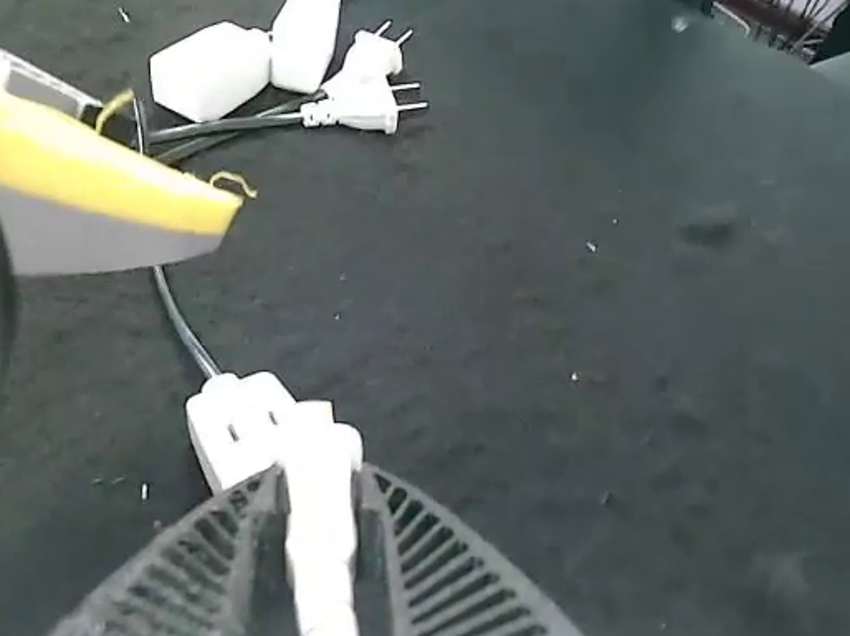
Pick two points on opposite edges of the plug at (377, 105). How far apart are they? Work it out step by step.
Real size ≈ 3.9 cm
Edges: (319, 101), (419, 109)
Size in pixels = √((419 − 319)² + (109 − 101)²) = 100 px
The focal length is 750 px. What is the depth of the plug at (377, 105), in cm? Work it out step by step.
Distance from the camera = focal length × real size ÷ size in pixels = 750 × 3.9 ÷ 100 = 29.2 cm
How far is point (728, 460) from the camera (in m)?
0.225
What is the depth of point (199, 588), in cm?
9.4
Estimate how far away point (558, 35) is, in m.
0.333
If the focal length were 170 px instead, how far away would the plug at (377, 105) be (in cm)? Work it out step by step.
Distance from the camera = focal length × real size ÷ size in pixels = 170 × 3.9 ÷ 100 = 6.6 cm
